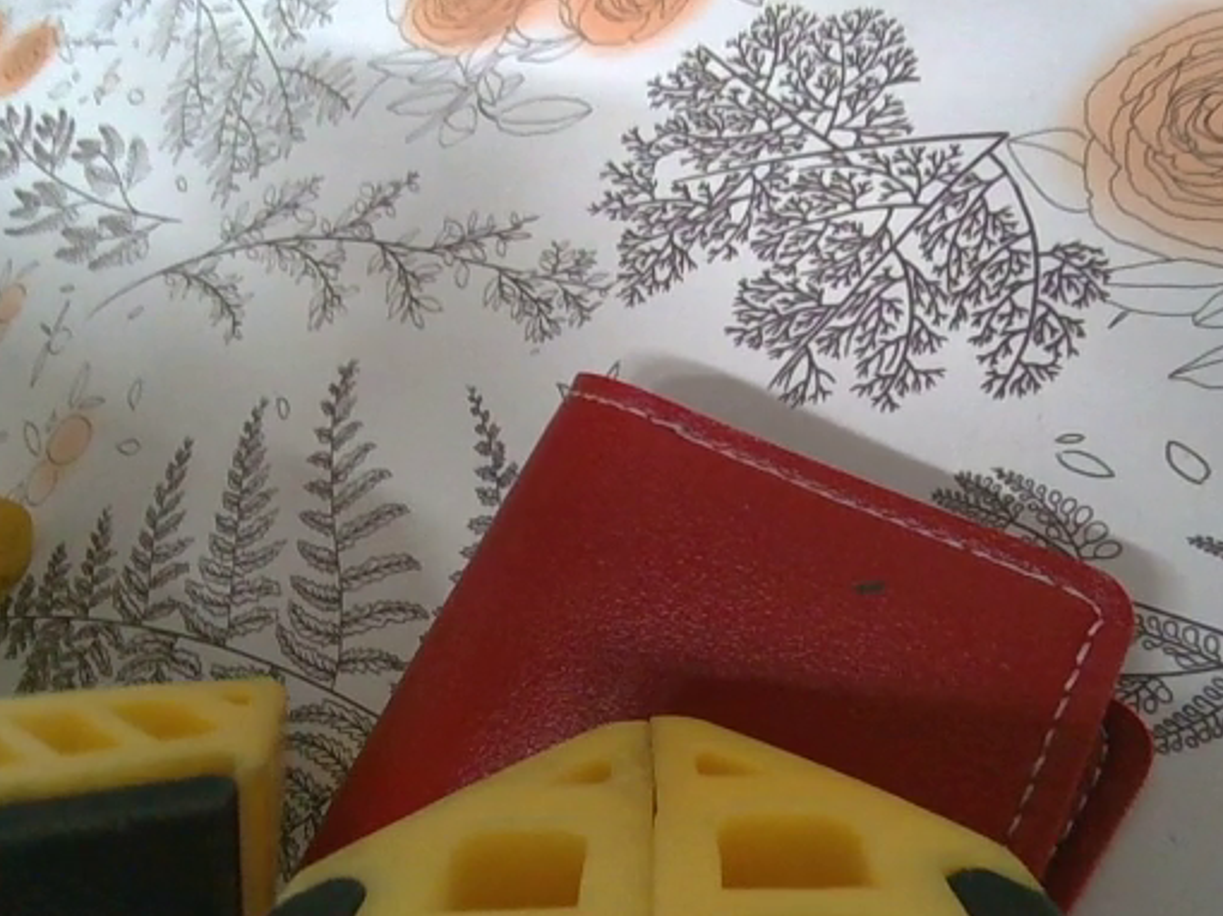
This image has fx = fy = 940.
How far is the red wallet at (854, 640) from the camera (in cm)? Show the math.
Actual size ≈ 7.0 cm
Opposite edges: (438, 618), (1123, 655)
Apparent size = √((1123 − 438)² + (655 − 618)²) = 686 px
Distance = focal length × actual size / apparent size = 940 × 7.0 / 686 = 9.6 cm
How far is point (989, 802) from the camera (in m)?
0.082
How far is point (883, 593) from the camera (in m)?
0.088
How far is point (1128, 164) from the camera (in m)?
0.112
